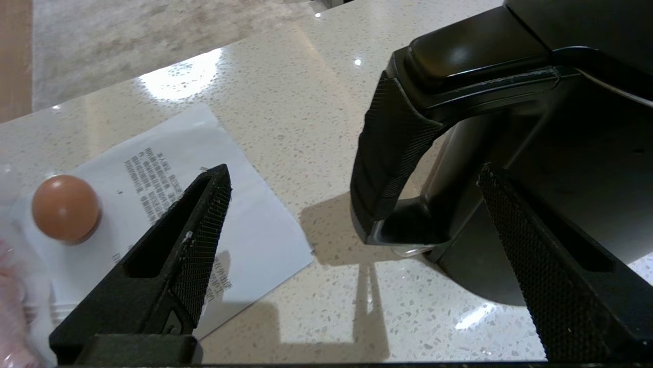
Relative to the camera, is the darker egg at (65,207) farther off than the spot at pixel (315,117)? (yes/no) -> no
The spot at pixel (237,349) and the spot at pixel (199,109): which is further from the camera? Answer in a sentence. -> Measured from the camera, the farther of the spot at pixel (237,349) and the spot at pixel (199,109) is the spot at pixel (199,109).
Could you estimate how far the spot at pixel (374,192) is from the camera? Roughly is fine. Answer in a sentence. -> The spot at pixel (374,192) appears at a camera distance of 147 mm.
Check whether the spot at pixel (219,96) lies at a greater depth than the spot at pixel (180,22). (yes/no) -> no
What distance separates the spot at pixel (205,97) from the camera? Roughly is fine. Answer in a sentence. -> The range from the camera to the spot at pixel (205,97) is 354 mm.
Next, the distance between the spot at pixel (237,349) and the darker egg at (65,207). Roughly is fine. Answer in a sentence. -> The vector from the spot at pixel (237,349) to the darker egg at (65,207) has a length of 173 mm.
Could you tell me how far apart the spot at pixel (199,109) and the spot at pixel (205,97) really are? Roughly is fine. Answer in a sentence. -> The direct distance between the spot at pixel (199,109) and the spot at pixel (205,97) works out to 20 mm.
